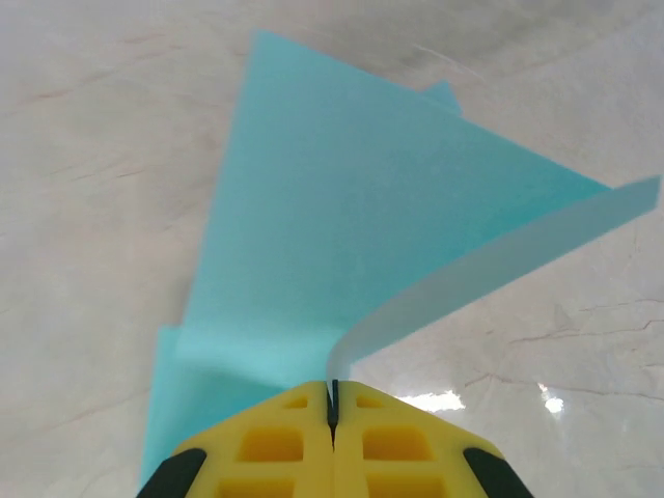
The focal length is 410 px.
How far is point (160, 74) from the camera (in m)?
0.146
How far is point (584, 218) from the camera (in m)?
0.145
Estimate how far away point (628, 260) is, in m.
0.147
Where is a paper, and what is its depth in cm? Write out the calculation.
Pixel: (545, 239)
Opposite edges: (476, 250), (497, 287)
Span in the image = √((497 − 476)² + (287 − 250)²) = 43 px
Physical span ≈ 1.6 cm
Depth = focal length × physical span ÷ span in the image = 410 × 1.6 ÷ 43 = 15.3 cm
